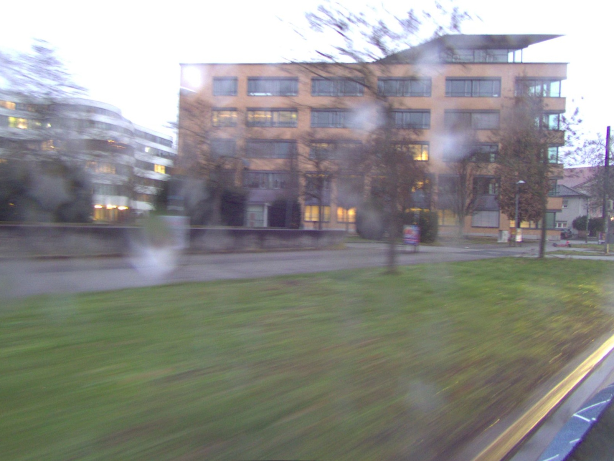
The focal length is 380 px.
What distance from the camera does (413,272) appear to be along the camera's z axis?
32.8ft

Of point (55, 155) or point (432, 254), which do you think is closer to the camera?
point (55, 155)

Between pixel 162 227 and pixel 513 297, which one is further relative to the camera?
pixel 162 227

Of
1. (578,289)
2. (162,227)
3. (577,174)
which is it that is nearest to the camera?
(578,289)

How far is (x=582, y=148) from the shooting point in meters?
18.1

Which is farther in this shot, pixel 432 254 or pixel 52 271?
pixel 432 254

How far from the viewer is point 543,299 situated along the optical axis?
754 centimetres

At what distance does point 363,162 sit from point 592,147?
1106 centimetres

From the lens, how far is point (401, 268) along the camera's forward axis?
1054cm

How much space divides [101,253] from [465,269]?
1046 cm

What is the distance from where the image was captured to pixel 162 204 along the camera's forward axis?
1760cm

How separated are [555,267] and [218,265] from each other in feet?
36.5

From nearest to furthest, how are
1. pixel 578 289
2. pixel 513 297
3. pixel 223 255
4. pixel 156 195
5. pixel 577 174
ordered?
pixel 513 297, pixel 578 289, pixel 223 255, pixel 577 174, pixel 156 195

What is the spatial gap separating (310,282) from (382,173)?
1948cm

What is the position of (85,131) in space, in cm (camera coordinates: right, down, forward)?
(-790, -340, 1303)

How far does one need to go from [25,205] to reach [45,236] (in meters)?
6.87

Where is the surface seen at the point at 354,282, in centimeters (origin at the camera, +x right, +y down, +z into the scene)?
(97, 105, 806)

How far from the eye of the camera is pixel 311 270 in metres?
10.0

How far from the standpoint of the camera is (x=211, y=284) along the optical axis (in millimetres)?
7048

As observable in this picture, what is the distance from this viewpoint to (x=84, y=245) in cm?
1037

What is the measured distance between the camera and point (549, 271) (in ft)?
38.1

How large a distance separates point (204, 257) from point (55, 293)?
19.4ft

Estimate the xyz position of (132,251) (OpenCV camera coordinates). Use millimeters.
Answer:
(-5320, 626, 11306)
